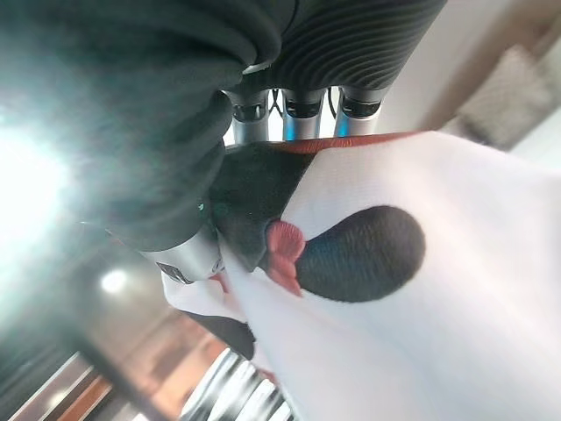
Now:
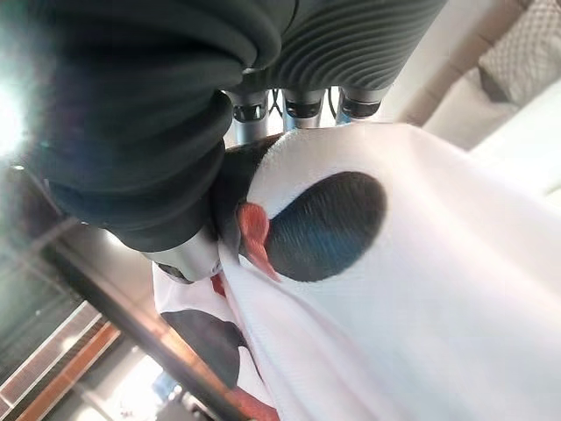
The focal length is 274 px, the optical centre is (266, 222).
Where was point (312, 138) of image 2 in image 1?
moved
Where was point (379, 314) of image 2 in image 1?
out of view
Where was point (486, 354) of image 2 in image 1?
out of view
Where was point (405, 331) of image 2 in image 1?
out of view
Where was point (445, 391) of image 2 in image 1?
out of view
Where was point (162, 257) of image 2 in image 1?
on the gripper
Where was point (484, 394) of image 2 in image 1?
out of view
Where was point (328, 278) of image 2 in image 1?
moved
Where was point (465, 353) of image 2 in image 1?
out of view
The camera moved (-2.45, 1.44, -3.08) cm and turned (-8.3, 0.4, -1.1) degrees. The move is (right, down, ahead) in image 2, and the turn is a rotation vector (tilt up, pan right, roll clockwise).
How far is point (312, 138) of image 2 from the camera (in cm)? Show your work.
Same point in image 1: it moved, so can't triangulate
Depth by eye ≈ 6.9 cm
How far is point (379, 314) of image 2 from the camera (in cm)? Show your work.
Same point in image 1: out of view, so can't triangulate
Depth by eye ≈ 9.0 cm
